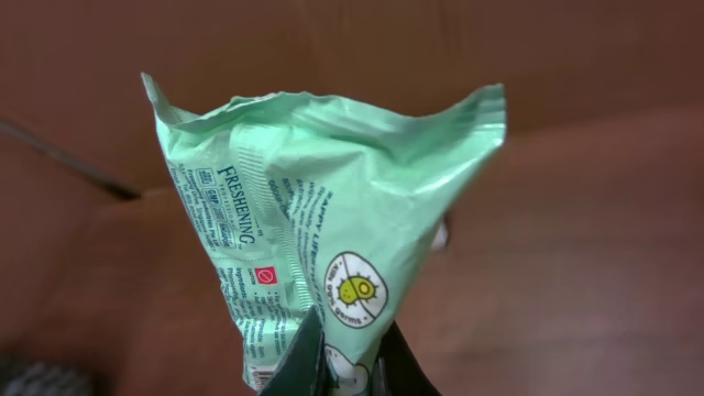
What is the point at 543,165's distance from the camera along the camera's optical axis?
1.409 ft

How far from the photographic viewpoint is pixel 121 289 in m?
0.669

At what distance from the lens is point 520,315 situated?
0.363 metres

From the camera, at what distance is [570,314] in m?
0.344

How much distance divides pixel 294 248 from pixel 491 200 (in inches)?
15.56

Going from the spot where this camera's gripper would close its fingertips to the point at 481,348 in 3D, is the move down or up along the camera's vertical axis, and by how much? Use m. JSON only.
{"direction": "down", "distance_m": 0.121}

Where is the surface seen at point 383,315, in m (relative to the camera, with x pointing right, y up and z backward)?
(0.006, -0.022, -0.066)

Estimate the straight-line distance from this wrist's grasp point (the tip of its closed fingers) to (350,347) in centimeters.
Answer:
2.6

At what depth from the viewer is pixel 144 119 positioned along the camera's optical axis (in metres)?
0.590

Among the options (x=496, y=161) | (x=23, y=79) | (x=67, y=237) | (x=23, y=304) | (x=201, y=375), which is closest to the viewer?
(x=496, y=161)

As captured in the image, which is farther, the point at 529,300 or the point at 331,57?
the point at 331,57

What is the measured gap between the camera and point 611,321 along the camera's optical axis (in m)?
0.328

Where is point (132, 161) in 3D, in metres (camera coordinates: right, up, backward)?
(-0.441, 0.072, -0.724)

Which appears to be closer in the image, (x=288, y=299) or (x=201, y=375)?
(x=288, y=299)

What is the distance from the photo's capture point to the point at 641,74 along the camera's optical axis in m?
0.396

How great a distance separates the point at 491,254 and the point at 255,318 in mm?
353

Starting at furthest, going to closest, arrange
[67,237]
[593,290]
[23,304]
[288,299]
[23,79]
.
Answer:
1. [67,237]
2. [23,304]
3. [23,79]
4. [593,290]
5. [288,299]

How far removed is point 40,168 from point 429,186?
1.002 metres

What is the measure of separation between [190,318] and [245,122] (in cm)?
56.7

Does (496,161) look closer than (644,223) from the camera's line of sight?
No

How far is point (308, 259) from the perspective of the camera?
0.237ft

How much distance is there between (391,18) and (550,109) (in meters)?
0.243

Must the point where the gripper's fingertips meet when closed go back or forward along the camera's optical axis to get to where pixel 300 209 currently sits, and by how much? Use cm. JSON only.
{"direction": "back", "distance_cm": 2.3}

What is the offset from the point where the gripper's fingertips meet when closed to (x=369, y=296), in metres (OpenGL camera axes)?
(0.004, 0.016, 0.029)

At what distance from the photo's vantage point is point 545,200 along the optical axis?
408 millimetres

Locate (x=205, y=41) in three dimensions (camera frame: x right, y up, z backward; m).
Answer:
(-0.174, 0.188, -0.430)

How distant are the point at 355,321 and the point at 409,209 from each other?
0.024m
